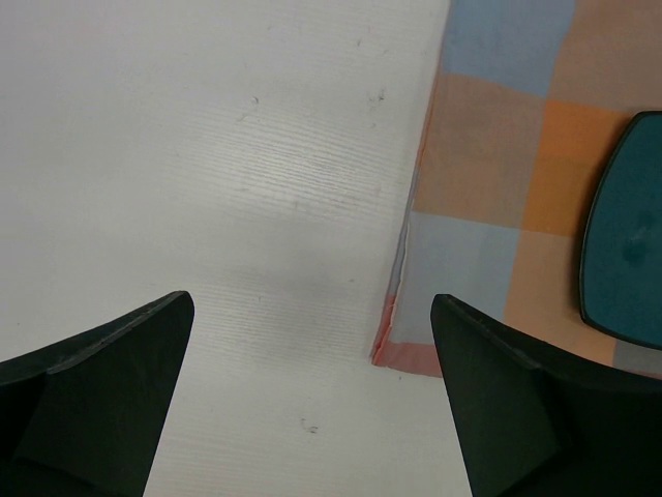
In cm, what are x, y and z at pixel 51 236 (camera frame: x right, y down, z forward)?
(-21.4, -1.4, 31.0)

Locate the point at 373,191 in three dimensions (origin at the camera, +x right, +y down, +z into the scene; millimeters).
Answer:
(37, -50, 319)

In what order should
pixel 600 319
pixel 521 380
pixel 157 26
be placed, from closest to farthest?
pixel 521 380 < pixel 157 26 < pixel 600 319

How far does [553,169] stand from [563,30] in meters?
0.107

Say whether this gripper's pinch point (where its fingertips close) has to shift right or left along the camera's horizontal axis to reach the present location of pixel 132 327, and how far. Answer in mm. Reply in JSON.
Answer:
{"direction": "left", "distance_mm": 45}

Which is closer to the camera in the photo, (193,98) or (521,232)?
(193,98)

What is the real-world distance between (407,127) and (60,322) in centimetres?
31.3

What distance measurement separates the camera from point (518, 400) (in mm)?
83

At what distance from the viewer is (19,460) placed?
0.067 m

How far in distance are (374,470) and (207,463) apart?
0.465ft

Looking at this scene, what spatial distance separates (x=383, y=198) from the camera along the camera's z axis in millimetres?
320

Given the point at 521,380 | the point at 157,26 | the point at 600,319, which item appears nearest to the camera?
the point at 521,380

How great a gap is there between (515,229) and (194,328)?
270 mm

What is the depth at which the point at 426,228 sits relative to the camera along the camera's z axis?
1.055 ft

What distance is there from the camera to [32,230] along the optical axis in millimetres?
309

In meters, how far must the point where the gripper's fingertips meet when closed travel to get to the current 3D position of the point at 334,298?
0.178

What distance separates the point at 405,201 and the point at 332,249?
69 millimetres

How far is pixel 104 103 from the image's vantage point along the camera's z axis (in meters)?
0.302

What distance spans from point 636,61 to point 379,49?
20.6 cm

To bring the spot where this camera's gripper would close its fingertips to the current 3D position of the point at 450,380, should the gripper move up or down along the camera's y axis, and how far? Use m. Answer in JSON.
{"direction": "down", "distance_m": 0.023}

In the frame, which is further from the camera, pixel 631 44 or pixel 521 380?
pixel 631 44

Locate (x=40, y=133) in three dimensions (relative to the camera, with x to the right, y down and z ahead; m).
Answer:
(-0.216, -0.092, 0.302)

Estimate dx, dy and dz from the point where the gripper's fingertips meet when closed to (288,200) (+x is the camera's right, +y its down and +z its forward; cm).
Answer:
(-2.5, -6.0, 16.7)

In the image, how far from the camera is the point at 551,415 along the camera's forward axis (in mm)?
71

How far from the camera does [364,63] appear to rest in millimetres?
309

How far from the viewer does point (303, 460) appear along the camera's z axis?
339mm
